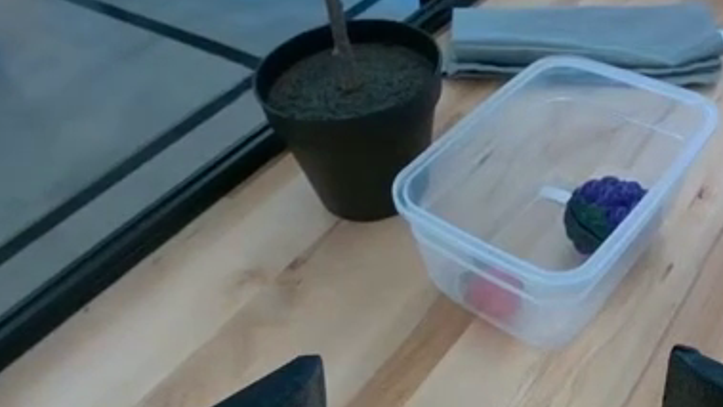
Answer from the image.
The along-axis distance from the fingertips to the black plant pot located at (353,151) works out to 28.2 cm.
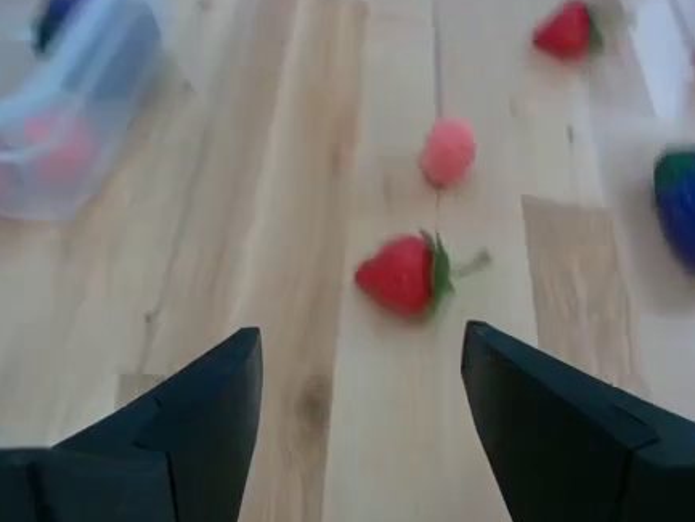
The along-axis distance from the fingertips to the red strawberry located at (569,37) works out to 24.3 cm.
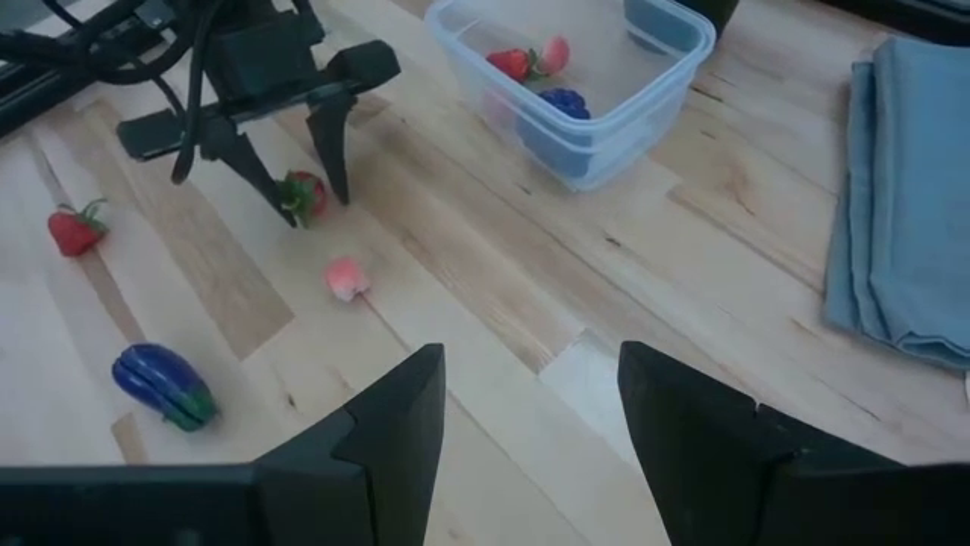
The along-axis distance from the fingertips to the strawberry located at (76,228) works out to 27.1 cm.
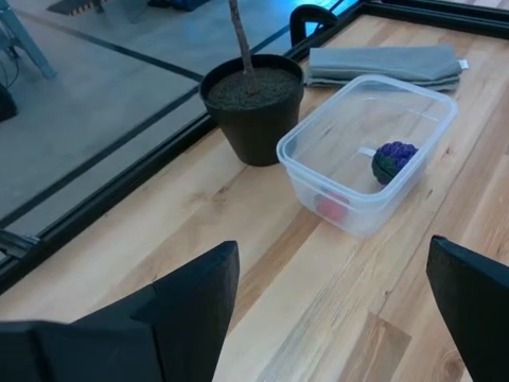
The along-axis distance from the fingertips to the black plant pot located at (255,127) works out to 28.2 cm.
